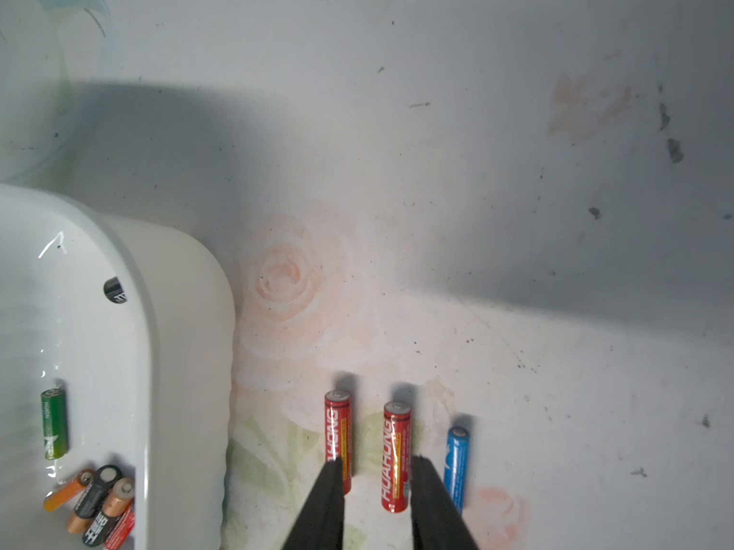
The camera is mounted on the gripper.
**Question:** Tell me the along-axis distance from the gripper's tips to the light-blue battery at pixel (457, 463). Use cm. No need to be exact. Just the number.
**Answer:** 4

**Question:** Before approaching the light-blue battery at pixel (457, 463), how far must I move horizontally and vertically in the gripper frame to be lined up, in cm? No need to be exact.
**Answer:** 4 right and 5 down

